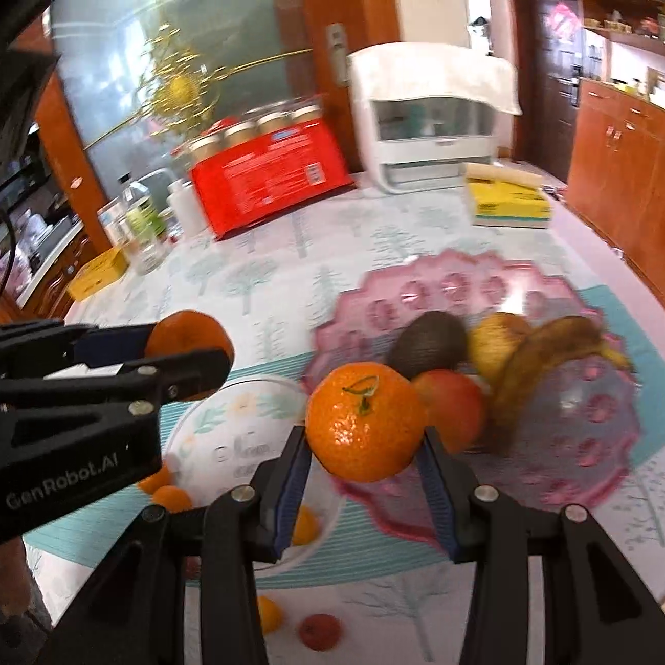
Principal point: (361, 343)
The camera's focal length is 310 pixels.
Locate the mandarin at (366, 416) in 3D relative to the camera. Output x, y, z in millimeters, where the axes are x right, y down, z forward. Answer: (1, 21, 100)
